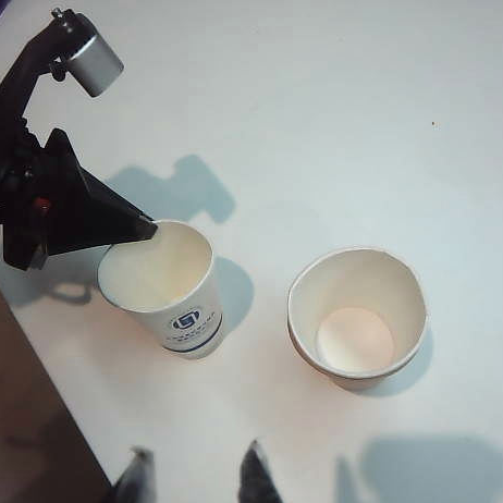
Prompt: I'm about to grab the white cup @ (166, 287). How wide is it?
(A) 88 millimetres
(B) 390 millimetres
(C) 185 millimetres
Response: (A) 88 millimetres

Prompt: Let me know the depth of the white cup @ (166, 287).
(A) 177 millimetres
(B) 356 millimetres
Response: (B) 356 millimetres

